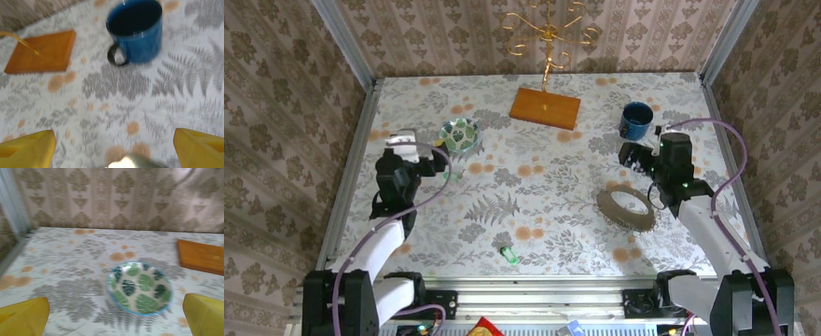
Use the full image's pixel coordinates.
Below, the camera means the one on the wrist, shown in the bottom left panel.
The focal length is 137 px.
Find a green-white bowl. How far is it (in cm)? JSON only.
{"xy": [140, 287], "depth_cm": 30.7}
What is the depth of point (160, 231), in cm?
52.5
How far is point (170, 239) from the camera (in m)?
0.489
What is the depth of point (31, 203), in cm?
46.4
